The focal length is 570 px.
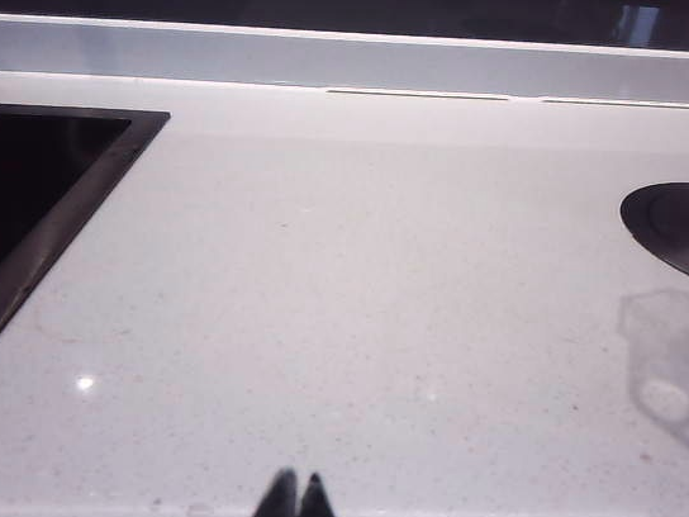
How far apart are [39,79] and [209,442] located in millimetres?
548

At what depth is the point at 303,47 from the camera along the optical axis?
61.5cm

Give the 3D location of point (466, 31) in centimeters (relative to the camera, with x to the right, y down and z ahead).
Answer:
(13.4, -24.9, 63.1)

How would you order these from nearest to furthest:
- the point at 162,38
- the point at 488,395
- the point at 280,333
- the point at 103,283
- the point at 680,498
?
the point at 680,498, the point at 488,395, the point at 280,333, the point at 103,283, the point at 162,38

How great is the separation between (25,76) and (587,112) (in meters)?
0.586

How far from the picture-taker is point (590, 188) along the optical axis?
0.425m

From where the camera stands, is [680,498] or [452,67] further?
[452,67]

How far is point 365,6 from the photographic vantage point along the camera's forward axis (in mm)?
618

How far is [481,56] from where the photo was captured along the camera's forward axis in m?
0.618

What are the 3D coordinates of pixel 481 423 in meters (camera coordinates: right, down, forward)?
(0.053, 0.064, 0.222)

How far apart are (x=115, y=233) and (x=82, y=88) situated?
0.327 metres

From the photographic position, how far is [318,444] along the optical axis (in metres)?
0.211

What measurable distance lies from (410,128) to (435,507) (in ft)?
1.279

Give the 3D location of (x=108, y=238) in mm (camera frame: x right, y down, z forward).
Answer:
(-134, -11, 330)

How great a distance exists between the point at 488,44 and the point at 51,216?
0.472 m

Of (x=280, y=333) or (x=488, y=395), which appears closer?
(x=488, y=395)

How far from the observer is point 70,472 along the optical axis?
197 millimetres

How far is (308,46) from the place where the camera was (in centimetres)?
61.4

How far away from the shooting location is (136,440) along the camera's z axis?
8.25 inches

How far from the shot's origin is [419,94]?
62.4 centimetres

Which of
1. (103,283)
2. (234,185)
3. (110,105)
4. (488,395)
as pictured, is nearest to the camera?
(488,395)

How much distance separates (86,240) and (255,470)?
0.191m
